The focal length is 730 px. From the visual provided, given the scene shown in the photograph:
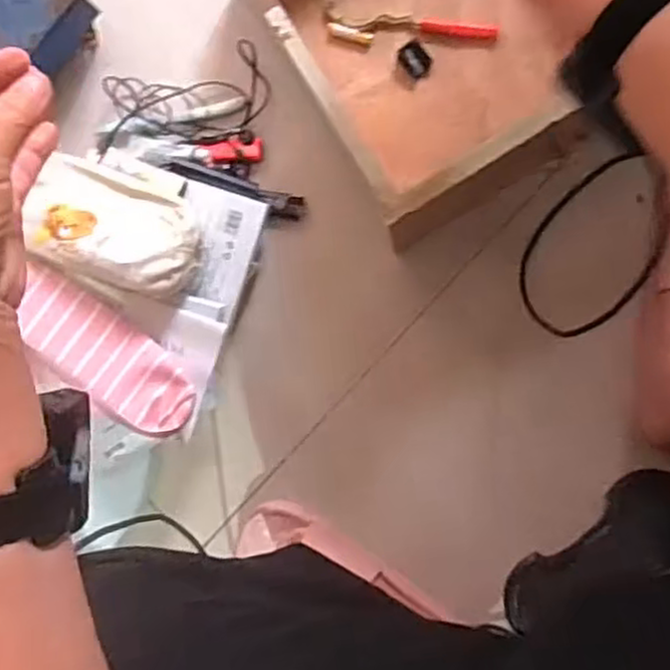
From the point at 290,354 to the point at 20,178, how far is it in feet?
1.231

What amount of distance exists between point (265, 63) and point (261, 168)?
0.326ft

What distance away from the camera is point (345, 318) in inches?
28.16

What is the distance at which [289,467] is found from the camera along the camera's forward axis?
0.726 metres

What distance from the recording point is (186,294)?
2.092ft

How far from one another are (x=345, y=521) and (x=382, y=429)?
100 millimetres

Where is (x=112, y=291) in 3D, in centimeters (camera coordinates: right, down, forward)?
(-19.2, -3.9, 62.5)

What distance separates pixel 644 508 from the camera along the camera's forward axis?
2.244 ft

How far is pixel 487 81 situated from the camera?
0.656 meters

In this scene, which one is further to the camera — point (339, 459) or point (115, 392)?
point (339, 459)

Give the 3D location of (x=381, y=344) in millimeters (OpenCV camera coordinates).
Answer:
(46, 7, 719)

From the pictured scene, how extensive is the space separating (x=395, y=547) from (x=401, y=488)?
0.060 m

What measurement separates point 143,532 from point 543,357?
1.383ft

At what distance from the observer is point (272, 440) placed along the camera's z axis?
72.1cm

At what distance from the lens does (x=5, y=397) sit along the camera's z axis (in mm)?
319

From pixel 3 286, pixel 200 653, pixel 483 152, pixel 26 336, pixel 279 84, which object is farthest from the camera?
pixel 279 84

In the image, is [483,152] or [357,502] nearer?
[483,152]

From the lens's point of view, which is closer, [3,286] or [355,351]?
[3,286]

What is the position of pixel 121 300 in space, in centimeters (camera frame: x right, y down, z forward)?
(-18.4, -3.1, 62.7)

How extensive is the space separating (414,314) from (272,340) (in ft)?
0.462

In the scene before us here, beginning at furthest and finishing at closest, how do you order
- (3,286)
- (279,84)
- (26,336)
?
(279,84), (26,336), (3,286)

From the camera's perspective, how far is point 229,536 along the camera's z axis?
71.8 cm

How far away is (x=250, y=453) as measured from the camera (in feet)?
2.352
